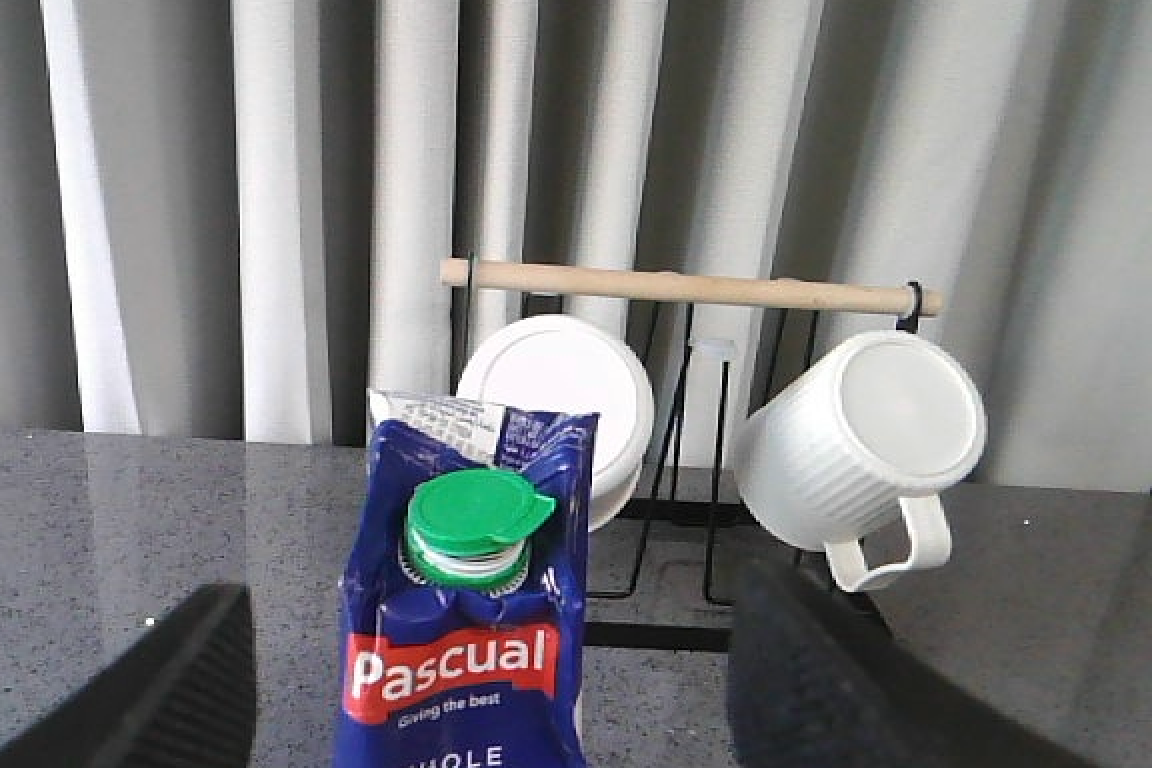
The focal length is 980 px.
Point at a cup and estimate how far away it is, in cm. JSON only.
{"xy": [861, 445], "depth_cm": 41.7}
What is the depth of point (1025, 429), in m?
0.70
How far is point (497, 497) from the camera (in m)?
0.23
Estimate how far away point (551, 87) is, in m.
0.59
